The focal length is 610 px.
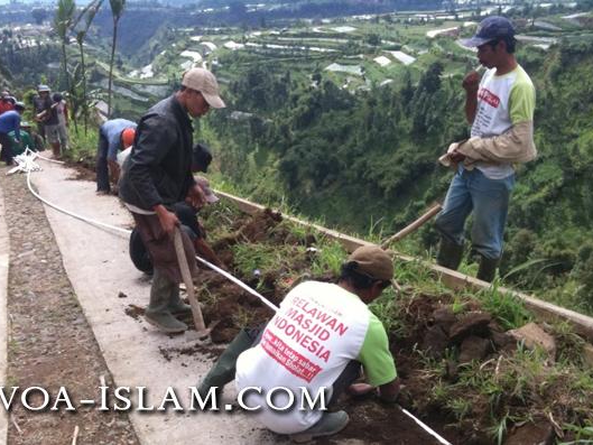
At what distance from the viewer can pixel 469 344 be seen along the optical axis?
3.37 metres

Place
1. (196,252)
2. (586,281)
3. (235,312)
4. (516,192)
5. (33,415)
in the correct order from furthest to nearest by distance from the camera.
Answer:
(516,192)
(586,281)
(196,252)
(235,312)
(33,415)

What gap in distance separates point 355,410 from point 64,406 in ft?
5.27

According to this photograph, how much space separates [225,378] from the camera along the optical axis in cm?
316

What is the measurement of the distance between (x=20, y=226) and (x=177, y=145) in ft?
13.4

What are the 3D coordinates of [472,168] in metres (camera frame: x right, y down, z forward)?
(1.18, -0.36, 4.09)

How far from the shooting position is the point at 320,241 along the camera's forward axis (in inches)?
206

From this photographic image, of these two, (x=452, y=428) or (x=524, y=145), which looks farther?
(x=524, y=145)

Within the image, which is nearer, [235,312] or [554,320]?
[554,320]

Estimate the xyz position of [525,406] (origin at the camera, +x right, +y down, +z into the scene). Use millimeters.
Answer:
(1108, 891, 2953)

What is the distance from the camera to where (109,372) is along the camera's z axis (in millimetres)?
3717

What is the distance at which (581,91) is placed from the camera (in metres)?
58.4

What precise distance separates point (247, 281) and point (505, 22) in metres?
2.64

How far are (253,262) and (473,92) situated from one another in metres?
2.15

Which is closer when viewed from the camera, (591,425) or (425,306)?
(591,425)

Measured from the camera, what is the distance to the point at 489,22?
3.89 meters

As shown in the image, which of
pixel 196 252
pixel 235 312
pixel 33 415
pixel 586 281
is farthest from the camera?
pixel 586 281

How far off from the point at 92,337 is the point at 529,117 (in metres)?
3.23

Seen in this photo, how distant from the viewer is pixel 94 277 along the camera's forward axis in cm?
530

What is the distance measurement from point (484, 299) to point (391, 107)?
214 ft

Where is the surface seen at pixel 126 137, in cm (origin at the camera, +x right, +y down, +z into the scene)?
(-197, -99, 699)

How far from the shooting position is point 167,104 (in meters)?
3.75

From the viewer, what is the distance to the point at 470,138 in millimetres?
4126
